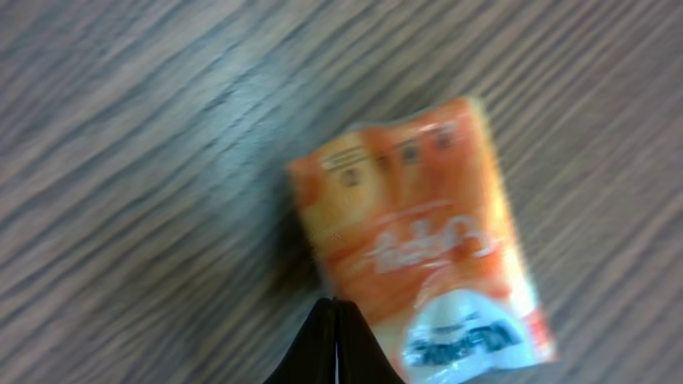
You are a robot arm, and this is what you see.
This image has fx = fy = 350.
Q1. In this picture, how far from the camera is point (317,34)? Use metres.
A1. 0.110 metres

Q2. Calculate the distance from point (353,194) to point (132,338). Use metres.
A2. 0.086 metres

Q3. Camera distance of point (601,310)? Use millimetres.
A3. 126 millimetres

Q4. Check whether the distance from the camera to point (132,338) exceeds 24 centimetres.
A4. No

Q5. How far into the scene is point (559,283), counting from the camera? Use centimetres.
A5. 12.4 centimetres

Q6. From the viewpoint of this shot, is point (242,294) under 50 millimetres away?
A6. No

